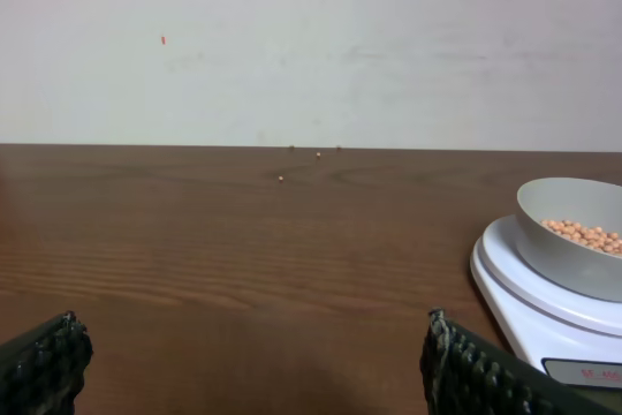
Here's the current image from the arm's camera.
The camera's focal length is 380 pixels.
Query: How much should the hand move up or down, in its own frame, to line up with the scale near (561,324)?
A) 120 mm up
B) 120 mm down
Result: B
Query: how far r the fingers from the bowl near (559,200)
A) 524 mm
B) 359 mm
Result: B
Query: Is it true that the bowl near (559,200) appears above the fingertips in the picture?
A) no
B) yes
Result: B
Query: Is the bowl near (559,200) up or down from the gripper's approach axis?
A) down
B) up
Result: A
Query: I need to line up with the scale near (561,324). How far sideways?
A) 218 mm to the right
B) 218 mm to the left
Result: A
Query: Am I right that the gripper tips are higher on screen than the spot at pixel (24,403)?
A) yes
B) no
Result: A
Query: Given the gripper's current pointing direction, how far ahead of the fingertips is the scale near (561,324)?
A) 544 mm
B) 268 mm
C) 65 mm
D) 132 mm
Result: D
